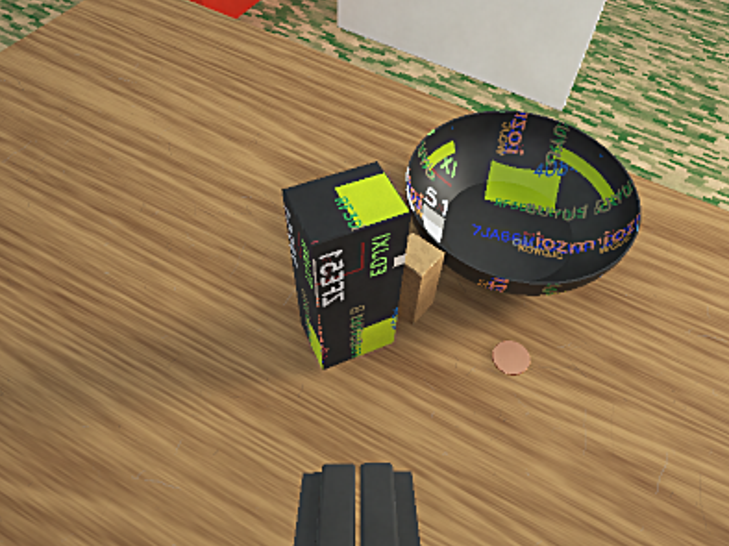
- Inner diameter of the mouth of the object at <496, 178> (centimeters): 15 centimeters
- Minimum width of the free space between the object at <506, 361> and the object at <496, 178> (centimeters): 3 centimeters
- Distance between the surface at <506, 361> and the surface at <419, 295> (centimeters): 7 centimeters
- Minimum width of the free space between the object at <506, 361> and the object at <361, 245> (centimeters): 6 centimeters
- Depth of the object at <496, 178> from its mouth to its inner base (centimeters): 4 centimeters
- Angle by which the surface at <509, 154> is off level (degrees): 44 deg
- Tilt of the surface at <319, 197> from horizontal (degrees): 0 deg
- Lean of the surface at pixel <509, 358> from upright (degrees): 90 deg
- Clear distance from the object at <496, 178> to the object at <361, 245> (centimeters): 4 centimeters
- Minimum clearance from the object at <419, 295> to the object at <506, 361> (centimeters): 5 centimeters
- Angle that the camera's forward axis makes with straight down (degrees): 36 deg
